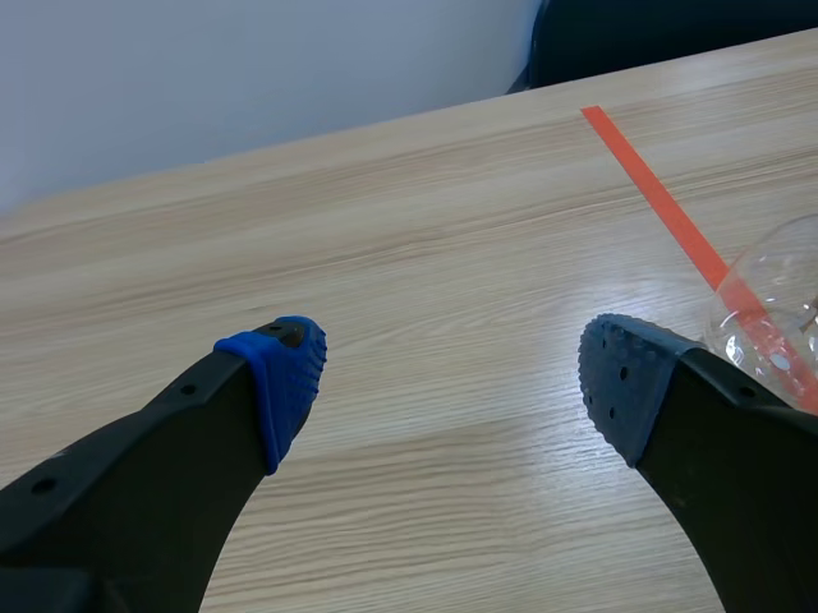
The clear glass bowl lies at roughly 0.323 m from the camera.
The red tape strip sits 0.293 m from the camera.
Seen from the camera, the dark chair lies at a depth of 0.572 m.
